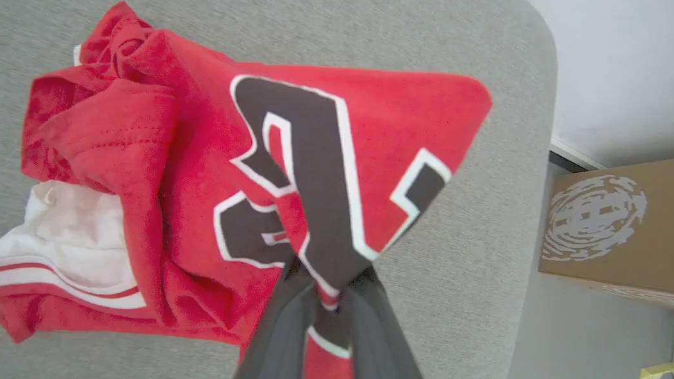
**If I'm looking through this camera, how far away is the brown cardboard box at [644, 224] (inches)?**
21.2

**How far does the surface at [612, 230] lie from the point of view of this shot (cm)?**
58.7

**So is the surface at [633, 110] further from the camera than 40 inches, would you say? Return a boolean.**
False

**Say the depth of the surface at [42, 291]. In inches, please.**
6.0

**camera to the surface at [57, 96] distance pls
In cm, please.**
16.1

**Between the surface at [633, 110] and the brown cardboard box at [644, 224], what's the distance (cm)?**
20.0

